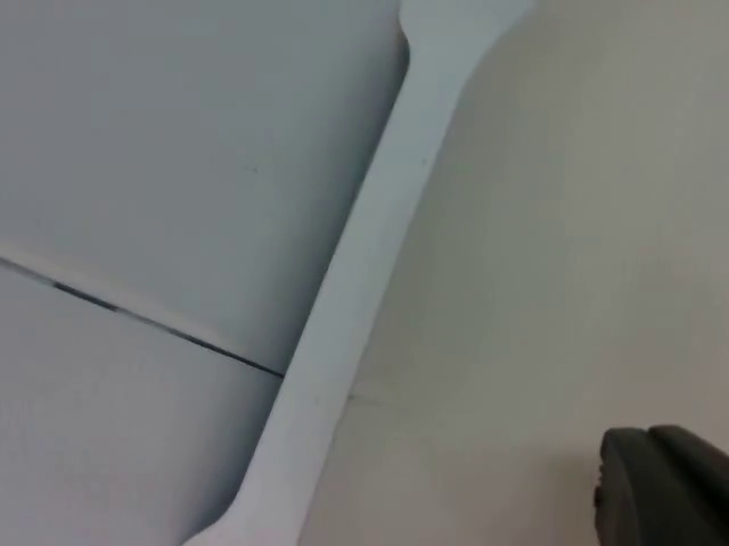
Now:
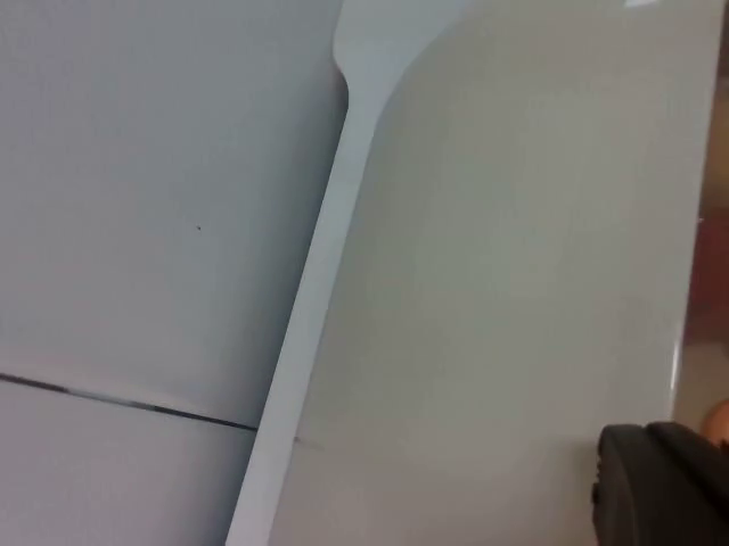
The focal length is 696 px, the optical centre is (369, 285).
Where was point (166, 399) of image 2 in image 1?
[205, 331]
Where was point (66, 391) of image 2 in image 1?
[118, 308]
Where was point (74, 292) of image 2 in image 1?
[136, 214]
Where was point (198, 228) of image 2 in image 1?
[253, 168]
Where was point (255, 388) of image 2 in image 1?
[284, 333]
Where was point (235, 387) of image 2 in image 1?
[266, 329]
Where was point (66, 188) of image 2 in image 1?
[141, 110]
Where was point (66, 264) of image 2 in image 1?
[132, 185]
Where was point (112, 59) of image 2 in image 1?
out of view
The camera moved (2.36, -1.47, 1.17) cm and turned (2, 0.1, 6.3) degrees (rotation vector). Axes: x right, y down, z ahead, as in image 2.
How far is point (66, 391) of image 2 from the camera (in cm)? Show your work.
Same point in image 1: (118, 308)
Lens distortion: small
Corrected for the turn = (118, 308) rotated by (-2, -0.1, -6.3) degrees = (121, 360)
Parallax in x = 121 - 66 = 55 px
Pixels from centre = 121 - 369 = -248 px
Depth = (focal length × move right - pixels from centre × move ahead) / parallax = (696 × 2.36 - (-248) × 1.17) / 55 = (1642.56 - (-290.16)) / 55 = 1932.72 / 55 = 35.1 cm
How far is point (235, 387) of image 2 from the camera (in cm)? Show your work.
Same point in image 1: (266, 329)
Lens distortion: small
Corrected for the turn = (266, 329) rotated by (-2, -0.1, -6.3) degrees = (271, 365)
Parallax in x = 271 - 235 = 36 px
Pixels from centre = 271 - 369 = -98 px
Depth = (focal length × move right - pixels from centre × move ahead) / parallax = (696 × 2.36 - (-98) × 1.17) / 36 = (1642.56 - (-114.66)) / 36 = 1757.22 / 36 = 48.8 cm
